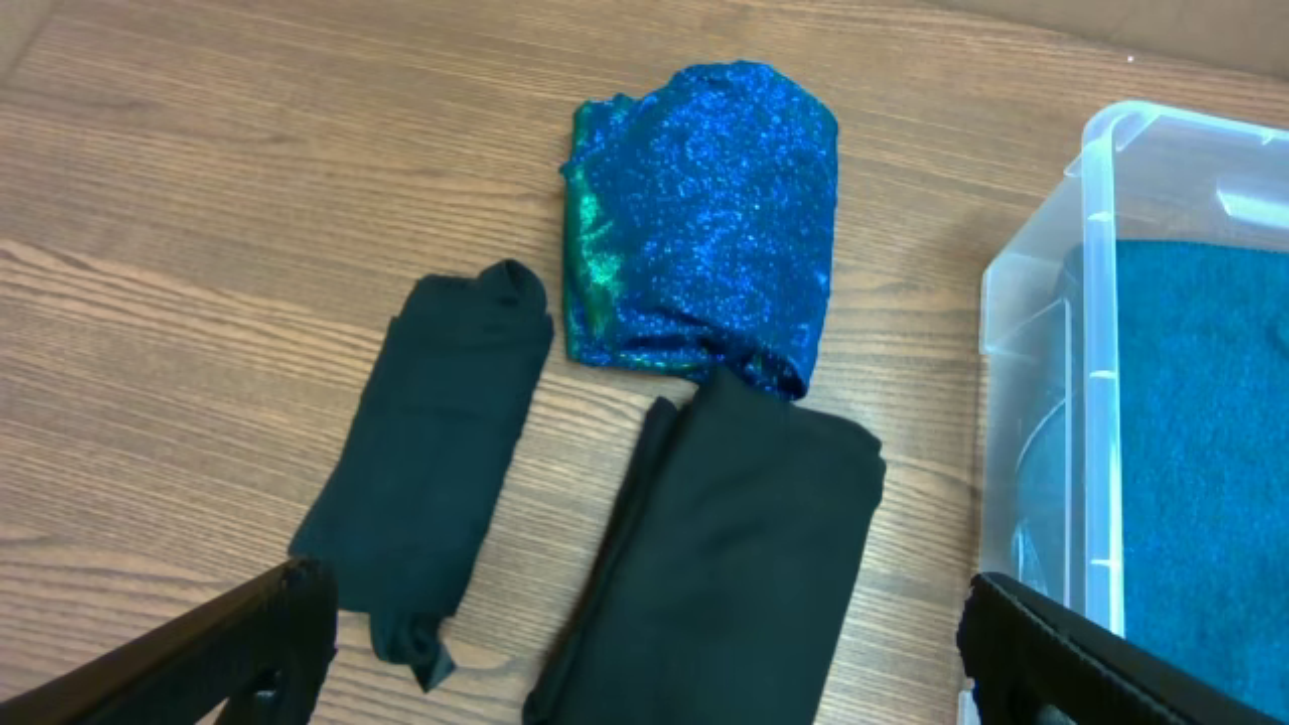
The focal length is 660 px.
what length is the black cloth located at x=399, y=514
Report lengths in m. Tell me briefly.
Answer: Maybe 0.189 m.
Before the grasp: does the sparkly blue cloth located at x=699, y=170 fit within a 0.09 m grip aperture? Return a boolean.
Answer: False
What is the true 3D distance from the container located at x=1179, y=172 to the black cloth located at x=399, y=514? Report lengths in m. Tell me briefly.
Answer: Estimated: 0.455 m.
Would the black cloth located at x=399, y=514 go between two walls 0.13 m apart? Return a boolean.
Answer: True
